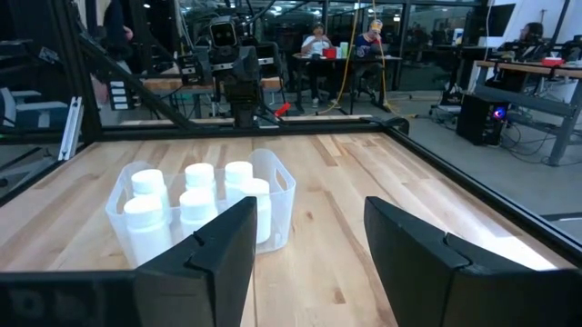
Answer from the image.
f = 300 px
**Less than 2 metres from the camera: is that where pixel (361,61) is? Write 1 for yes and 0 for no.**
0

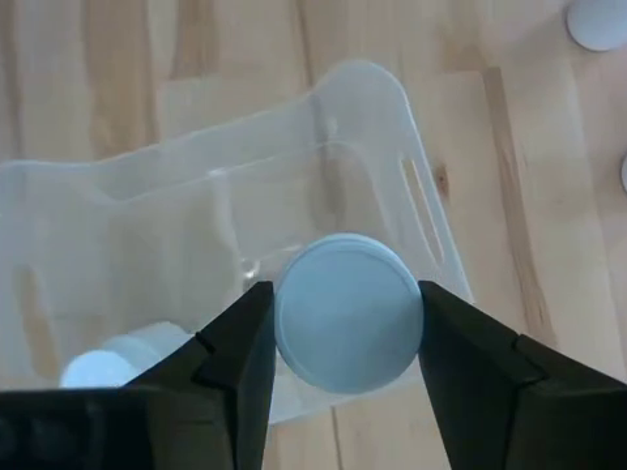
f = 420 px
**Less than 0.1 metres from the camera: is that where pixel (469,161) is? Write 1 for yes and 0 for no.**
0

